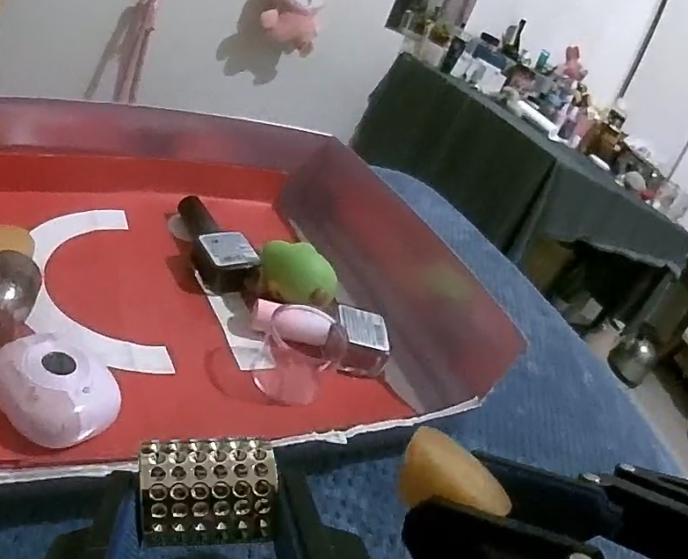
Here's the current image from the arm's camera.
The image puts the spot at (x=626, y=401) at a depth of 44.7 cm.
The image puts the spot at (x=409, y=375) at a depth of 32.2 cm.
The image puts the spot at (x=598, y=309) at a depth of 221.8 cm.
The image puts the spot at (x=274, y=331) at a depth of 27.1 cm.
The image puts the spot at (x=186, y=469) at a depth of 10.6 cm.
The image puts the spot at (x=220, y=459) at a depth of 11.1 cm.
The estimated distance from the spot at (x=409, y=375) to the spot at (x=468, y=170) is 116.3 cm.
